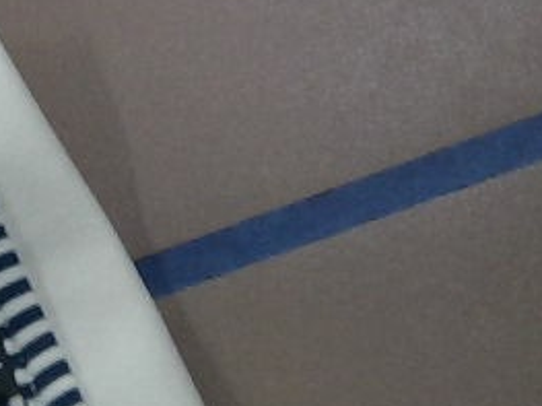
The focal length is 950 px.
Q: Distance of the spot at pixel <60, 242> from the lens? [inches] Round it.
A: The depth is 8in.
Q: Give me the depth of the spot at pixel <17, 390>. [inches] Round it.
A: The spot at pixel <17, 390> sits about 7in away.
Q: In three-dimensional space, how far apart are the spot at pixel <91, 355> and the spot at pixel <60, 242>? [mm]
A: Around 24mm.
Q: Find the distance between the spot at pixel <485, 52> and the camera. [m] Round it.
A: Looks like 0.21m.
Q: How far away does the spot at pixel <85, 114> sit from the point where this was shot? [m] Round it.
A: Roughly 0.22m from the viewpoint.
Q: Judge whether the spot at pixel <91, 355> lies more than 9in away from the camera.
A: no
